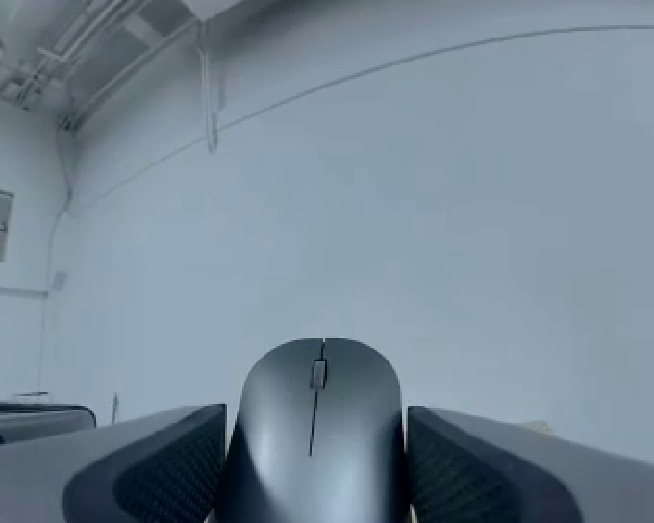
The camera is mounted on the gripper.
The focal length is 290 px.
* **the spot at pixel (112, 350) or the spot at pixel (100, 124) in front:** the spot at pixel (112, 350)
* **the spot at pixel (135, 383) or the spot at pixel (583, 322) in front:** the spot at pixel (583, 322)
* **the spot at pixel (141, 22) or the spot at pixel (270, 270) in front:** the spot at pixel (270, 270)
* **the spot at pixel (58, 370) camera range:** 1.76 metres
